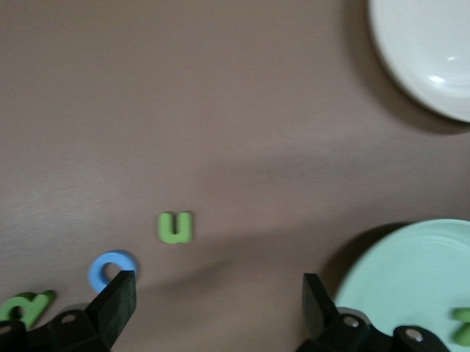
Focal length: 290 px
[request] gripper pushed 0.08 meters where it points... still short of the plate located at (420, 36)? True or false?
[reply] True.
[request] Do you need to move left to be aligned with the plate located at (420, 36)? True or false?
[reply] False.
[request] What's the tool-frame vertical offset between the gripper's line and the plate located at (420, 36)? Answer in m. Positive means up.
[reply] 0.182
